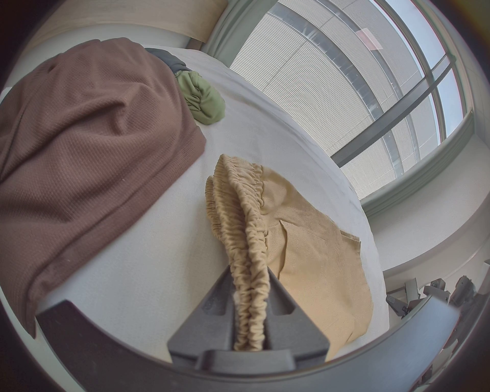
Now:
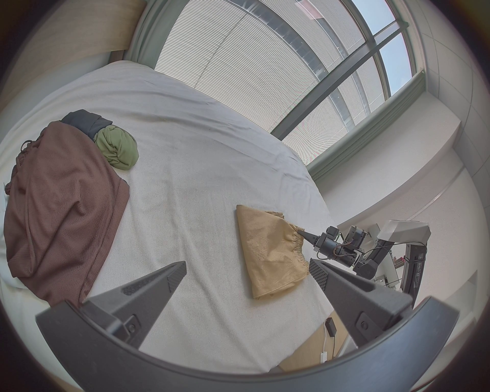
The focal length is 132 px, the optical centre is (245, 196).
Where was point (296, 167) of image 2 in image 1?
[354, 197]
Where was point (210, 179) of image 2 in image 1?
[297, 176]
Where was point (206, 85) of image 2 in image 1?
[276, 96]
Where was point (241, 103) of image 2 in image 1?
[307, 121]
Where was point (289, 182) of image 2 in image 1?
[353, 210]
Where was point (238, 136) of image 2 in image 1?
[310, 147]
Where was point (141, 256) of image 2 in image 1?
[199, 250]
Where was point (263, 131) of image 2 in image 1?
[325, 153]
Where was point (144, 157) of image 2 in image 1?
[228, 122]
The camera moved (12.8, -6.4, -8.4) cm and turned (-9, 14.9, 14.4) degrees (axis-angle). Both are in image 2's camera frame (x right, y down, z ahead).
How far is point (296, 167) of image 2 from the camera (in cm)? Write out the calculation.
Same point in image 1: (354, 197)
Lens distortion: too large to triangulate
Depth by eye ≈ 111.0 cm
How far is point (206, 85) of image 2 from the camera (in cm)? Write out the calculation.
Same point in image 1: (276, 96)
Lens distortion: too large to triangulate
Depth by eye ≈ 89.8 cm
